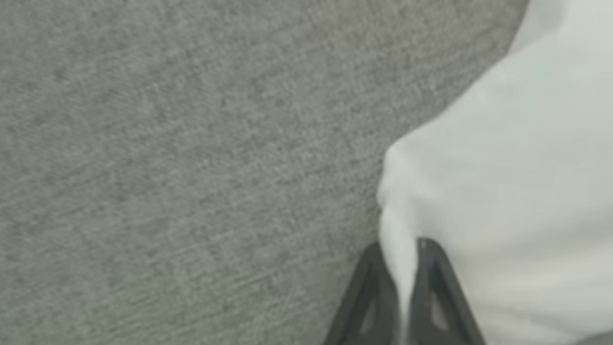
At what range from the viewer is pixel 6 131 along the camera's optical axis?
4.27 inches

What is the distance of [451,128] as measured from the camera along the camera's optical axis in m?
0.096

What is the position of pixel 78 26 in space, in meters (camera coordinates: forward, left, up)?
(0.111, 0.040, 0.026)

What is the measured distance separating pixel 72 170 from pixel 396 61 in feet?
0.192

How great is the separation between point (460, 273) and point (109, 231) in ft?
0.194

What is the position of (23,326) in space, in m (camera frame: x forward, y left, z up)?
(0.100, 0.047, -0.026)

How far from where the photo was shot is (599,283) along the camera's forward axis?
89 millimetres

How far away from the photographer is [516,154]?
93 mm

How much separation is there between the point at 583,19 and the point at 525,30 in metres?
0.010

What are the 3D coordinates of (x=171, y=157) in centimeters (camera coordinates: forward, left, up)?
(10.3, 2.3, 0.2)

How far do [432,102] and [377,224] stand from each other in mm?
23

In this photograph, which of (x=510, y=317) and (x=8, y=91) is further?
(x=8, y=91)

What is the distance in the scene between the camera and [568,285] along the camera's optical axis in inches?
3.54

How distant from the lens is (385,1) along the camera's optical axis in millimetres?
103

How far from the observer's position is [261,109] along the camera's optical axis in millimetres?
102

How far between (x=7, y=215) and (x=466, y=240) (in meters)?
0.078

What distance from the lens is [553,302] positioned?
0.089 metres

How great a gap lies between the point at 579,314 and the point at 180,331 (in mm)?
65

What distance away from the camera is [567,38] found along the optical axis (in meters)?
0.097
